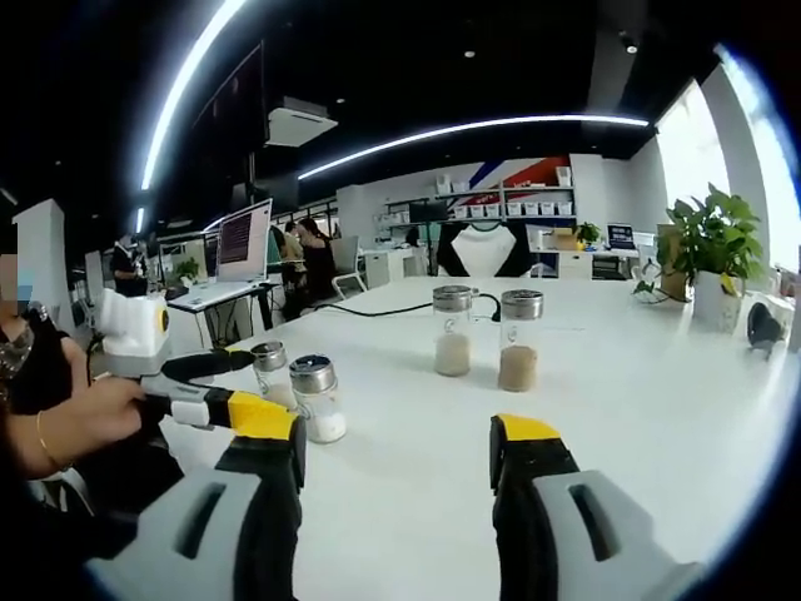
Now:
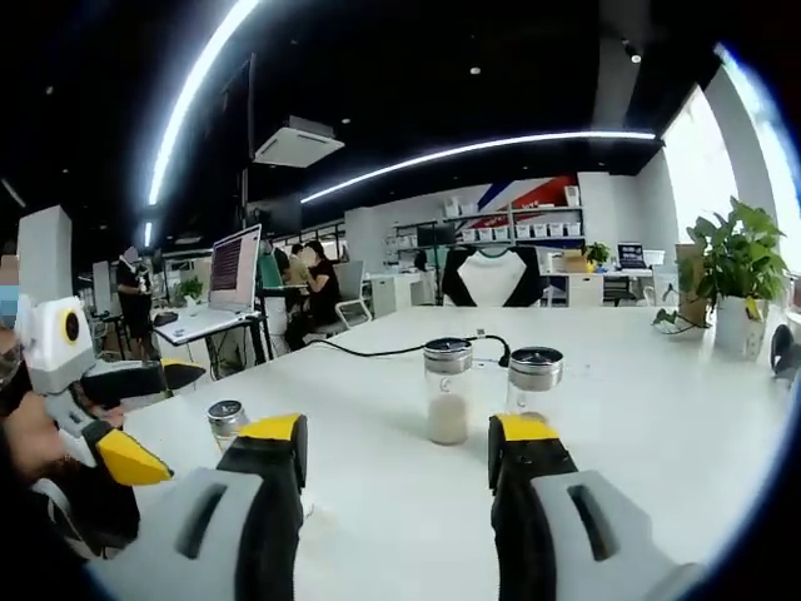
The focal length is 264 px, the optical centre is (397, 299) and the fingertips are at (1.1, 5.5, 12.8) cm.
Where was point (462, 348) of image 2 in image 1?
[464, 291]
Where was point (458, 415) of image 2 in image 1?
[462, 351]
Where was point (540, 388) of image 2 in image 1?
[526, 318]
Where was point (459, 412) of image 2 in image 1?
[463, 349]
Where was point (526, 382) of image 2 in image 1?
[514, 312]
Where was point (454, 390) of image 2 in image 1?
[458, 330]
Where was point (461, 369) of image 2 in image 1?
[463, 308]
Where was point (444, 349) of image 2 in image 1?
[448, 291]
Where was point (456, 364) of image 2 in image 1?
[459, 303]
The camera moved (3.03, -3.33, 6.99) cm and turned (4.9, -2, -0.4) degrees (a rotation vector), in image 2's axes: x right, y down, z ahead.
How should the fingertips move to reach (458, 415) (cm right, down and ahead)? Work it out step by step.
Match in image 1: (462, 351)
Lens distortion: too large to triangulate
Depth ~ 27.3 cm
Right of the camera ~ 6.9 cm
Down from the camera ~ 13.2 cm
From the fingertips = (right, down, depth) - fingertips = (6.9, 13.2, 27.3) - (1.1, 5.5, 12.8) = (5.8, 7.7, 14.5) cm
Is that point where the fingertips would close? no
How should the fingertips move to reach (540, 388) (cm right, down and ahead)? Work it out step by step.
Match in image 1: (526, 318)
Lens distortion: too large to triangulate
Depth ~ 19.8 cm
Right of the camera ~ 12.5 cm
Down from the camera ~ 7.9 cm
From the fingertips = (right, down, depth) - fingertips = (12.5, 7.9, 19.8) - (1.1, 5.5, 12.8) = (11.4, 2.4, 7.0) cm
Is that point where the fingertips would close? no
